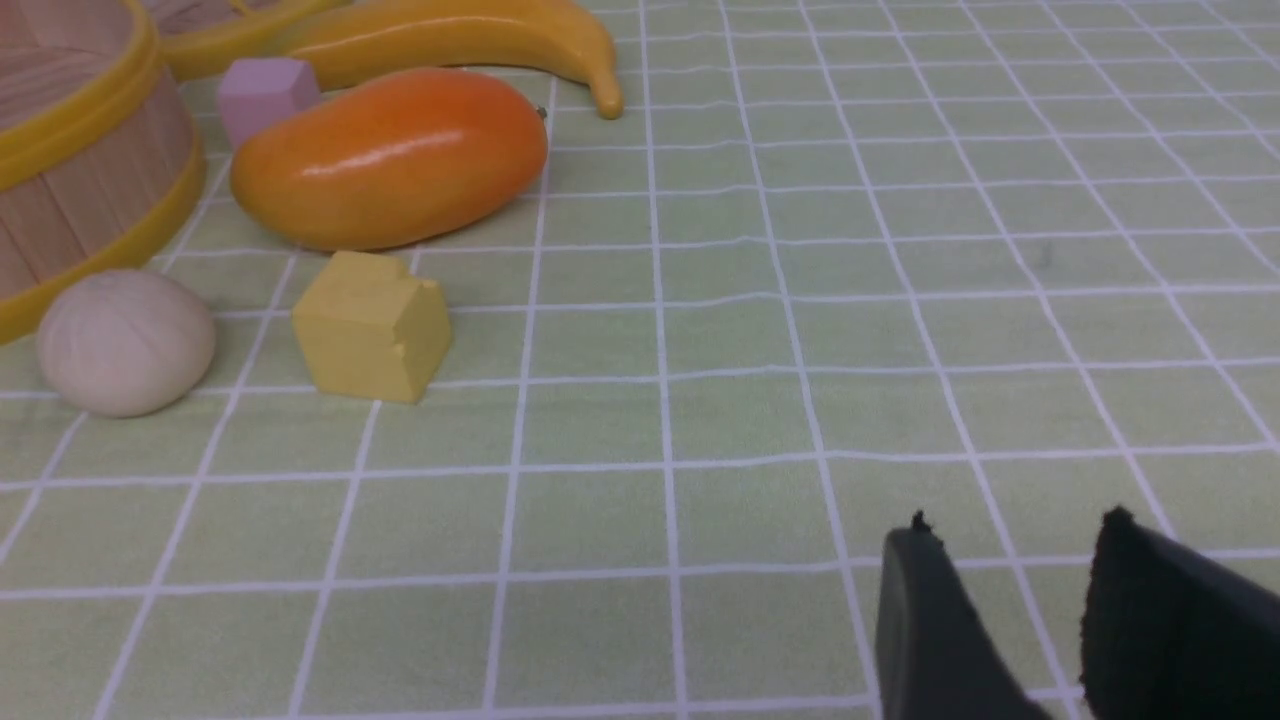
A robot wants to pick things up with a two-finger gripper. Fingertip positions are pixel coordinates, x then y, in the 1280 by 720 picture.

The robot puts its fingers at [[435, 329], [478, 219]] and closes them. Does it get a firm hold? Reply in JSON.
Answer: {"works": false, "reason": "finger_hits_object"}

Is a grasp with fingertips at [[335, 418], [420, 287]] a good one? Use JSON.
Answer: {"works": true}

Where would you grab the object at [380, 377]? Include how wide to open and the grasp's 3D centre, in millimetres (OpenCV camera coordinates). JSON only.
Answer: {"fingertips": [[258, 347], [488, 385]], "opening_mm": 84, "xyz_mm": [-97, -3, 306]}

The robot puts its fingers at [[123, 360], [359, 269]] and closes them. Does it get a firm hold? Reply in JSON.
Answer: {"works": false, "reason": "finger_hits_object"}

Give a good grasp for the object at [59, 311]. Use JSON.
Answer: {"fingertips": [[23, 410], [247, 319]]}

